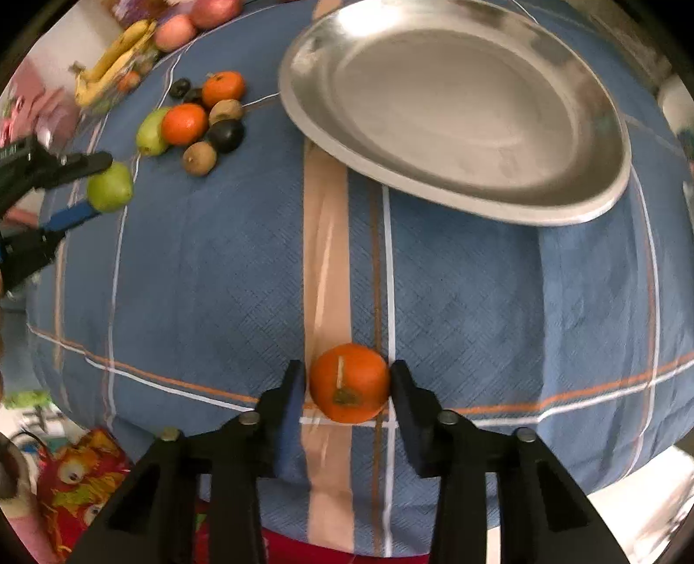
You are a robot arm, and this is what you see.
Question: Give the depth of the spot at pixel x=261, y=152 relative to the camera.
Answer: Roughly 15.1 cm.

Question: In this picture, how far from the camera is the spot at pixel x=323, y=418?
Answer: Roughly 12.0 cm.

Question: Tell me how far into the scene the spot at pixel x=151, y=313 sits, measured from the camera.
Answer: Roughly 15.5 cm.

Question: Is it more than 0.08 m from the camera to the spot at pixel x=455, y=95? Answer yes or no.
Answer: Yes.

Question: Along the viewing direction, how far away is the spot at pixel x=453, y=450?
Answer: Roughly 6.1 cm.

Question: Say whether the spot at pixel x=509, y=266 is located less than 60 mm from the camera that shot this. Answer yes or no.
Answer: No.

